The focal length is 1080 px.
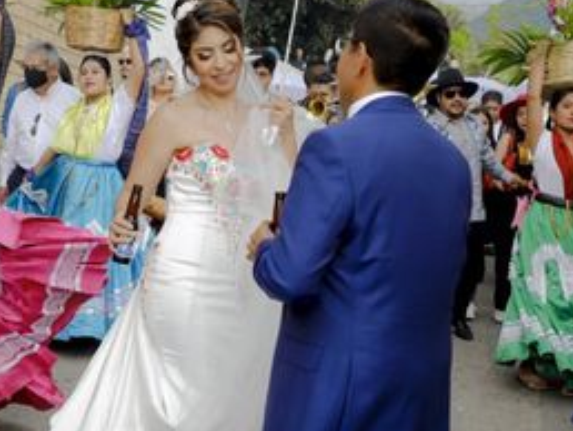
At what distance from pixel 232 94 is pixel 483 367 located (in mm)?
4297

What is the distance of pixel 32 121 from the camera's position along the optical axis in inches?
306

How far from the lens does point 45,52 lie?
25.6ft

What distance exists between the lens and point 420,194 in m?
2.64

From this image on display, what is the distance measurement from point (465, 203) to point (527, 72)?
435 centimetres

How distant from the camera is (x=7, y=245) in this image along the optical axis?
4.84 m

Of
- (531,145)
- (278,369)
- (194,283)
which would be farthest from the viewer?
(531,145)

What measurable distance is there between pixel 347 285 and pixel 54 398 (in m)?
2.95

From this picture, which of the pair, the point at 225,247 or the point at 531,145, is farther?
the point at 531,145

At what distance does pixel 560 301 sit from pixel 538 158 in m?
0.95

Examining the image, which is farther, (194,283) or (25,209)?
(25,209)

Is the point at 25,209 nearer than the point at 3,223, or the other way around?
the point at 3,223

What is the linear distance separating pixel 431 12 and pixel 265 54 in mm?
5066

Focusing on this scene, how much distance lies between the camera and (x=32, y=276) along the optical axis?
4943mm

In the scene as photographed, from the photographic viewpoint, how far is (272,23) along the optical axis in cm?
3067

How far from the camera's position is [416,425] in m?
2.71

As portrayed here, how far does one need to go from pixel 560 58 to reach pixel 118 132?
2.88 m

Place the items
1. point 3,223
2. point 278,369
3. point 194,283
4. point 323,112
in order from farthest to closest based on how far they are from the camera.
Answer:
point 323,112 → point 3,223 → point 194,283 → point 278,369

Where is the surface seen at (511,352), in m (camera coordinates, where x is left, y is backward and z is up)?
(-1.47, -7.08, -0.89)

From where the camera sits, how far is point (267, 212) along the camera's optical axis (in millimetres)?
3797

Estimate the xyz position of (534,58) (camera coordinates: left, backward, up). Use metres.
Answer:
(-1.44, -6.54, 0.90)

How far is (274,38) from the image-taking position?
30596 mm

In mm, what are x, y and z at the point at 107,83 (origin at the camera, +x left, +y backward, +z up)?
(1222, -7453, 895)
